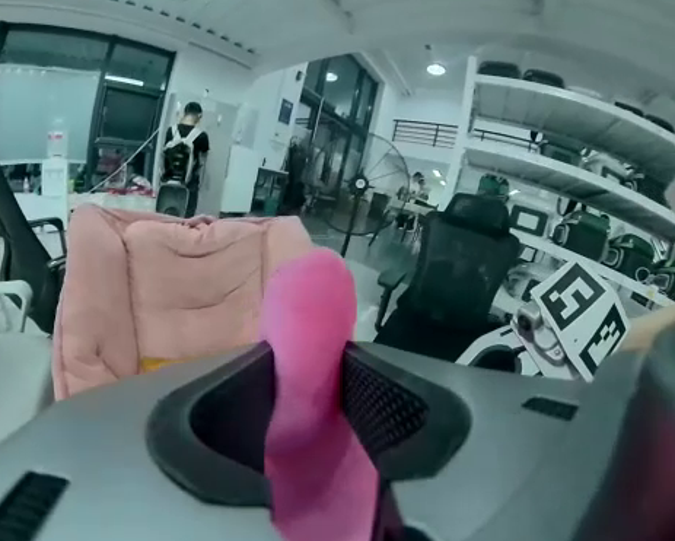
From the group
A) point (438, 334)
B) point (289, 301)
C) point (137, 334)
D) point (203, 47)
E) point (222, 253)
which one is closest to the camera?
point (289, 301)

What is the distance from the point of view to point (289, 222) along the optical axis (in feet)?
2.15

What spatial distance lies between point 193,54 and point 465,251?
12.535 feet

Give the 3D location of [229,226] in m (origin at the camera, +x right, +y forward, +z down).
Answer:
(-0.292, 0.543, -0.115)

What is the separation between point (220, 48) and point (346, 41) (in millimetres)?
1872

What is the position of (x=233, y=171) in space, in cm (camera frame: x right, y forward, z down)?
(-149.6, 276.0, -143.3)

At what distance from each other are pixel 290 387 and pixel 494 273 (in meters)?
1.20

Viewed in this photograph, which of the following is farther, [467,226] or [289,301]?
[467,226]

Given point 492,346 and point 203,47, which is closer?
point 492,346

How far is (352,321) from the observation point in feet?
0.38

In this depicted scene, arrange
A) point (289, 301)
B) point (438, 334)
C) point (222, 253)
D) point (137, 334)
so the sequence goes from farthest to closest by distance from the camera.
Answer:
point (438, 334)
point (222, 253)
point (137, 334)
point (289, 301)

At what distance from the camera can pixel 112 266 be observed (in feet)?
1.05

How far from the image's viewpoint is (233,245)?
54.0 centimetres

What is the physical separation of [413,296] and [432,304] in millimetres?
104

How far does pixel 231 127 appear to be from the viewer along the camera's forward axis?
2.44 meters

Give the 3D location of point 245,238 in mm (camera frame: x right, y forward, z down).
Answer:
(-251, 564, -85)

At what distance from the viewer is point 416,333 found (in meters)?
1.00

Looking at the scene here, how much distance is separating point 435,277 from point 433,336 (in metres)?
0.29

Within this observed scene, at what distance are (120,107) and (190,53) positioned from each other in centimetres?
122.0

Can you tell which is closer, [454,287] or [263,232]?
[263,232]

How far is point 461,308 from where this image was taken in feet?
3.49

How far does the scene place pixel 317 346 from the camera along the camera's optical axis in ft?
0.34

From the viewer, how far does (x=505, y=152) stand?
0.96 m
